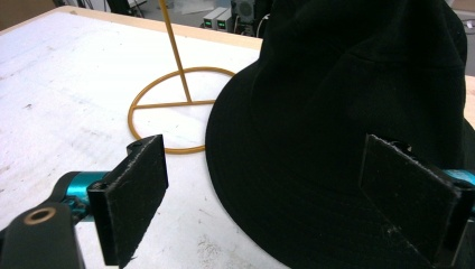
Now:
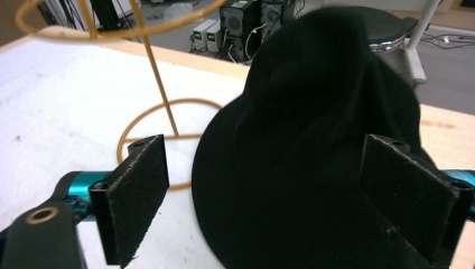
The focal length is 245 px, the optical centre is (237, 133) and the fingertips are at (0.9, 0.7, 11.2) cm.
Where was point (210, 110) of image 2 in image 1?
[223, 78]
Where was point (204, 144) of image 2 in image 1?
[217, 110]
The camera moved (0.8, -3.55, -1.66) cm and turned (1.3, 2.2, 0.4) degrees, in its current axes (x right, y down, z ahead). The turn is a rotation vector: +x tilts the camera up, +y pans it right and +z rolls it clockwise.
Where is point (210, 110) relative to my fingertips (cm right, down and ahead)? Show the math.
In image 1: (223, 78)
Lens distortion: small
Without the rotation = (223, 78) rotated by (-1.3, -2.2, -0.4) degrees = (213, 84)
Shift in y = 84 - 110 = -26 px
Pixels from centre = 84 - 133 = -49 px
Depth = (focal length * move down - pixels from centre * move ahead) / shift = (245 * (-3.55) - (-49) * (-1.66)) / (-26) = (-869.75 - 81.34) / (-26) = -951.09 / (-26) = 36.6 cm
Right of the camera = (x - centre x) * depth / focal length = (210 - 237) * 36.6 / 245 = -4.0 cm
Down from the camera = (y - centre y) * depth / focal length = (110 - 133) * 36.6 / 245 = -3.4 cm
Offset = (right, down, depth) - fingertips = (-4.0, -3.4, 36.6) - (0.9, 0.7, 11.2) = (-4.9, -4.1, 25.4) cm
Is that point where the fingertips would close? no
